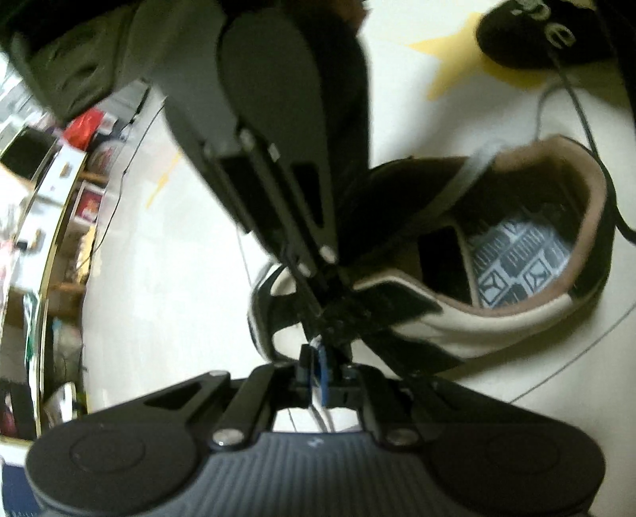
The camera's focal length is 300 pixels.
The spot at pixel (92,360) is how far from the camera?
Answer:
about 0.697 m
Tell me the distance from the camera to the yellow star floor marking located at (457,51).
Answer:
about 0.210 m
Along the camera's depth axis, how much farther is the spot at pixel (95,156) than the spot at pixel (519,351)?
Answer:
about 1.160 m
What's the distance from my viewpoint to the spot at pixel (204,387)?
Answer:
about 0.085 m
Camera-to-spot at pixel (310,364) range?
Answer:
about 0.124 m
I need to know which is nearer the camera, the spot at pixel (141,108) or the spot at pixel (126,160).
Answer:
the spot at pixel (126,160)
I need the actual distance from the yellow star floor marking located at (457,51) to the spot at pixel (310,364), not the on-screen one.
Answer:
about 0.319 m
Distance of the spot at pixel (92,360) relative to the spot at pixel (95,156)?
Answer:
about 1.324 m
